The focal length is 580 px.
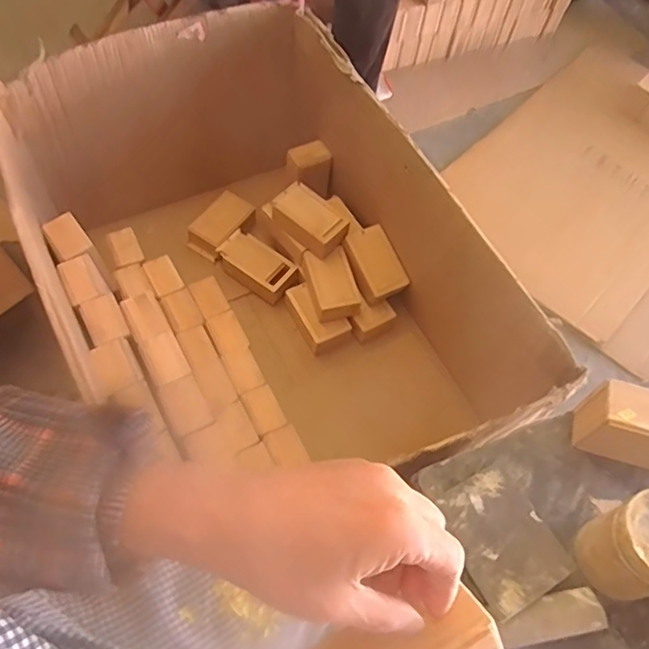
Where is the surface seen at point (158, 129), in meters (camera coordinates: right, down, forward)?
(-0.323, -0.377, 1.155)

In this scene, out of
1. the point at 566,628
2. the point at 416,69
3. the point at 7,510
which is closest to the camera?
the point at 7,510

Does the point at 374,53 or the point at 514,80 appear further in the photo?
the point at 514,80

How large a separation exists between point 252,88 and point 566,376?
802mm

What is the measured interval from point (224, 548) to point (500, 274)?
2.130 feet

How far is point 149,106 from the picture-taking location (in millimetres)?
1104

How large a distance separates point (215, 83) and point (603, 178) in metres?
0.892

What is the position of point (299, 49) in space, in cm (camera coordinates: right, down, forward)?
(-4.7, -49.7, 109.6)

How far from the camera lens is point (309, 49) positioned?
109.8 cm

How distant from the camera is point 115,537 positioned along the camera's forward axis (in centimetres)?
25.1

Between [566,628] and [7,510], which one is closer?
[7,510]

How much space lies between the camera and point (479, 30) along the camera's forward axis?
1.526 metres

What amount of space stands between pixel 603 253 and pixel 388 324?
0.523 meters

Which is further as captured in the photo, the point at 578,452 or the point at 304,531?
the point at 578,452

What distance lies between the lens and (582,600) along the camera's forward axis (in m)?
0.519

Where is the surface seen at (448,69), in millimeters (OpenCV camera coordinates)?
(327, -669, 1592)

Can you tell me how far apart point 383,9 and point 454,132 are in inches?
14.25

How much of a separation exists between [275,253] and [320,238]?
0.145 meters

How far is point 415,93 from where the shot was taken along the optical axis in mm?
1617

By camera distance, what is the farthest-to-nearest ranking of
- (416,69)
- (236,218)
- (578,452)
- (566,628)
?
(416,69), (236,218), (578,452), (566,628)

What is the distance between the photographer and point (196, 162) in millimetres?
1259

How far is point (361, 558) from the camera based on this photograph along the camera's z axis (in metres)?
0.252

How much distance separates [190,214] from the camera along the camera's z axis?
1249mm
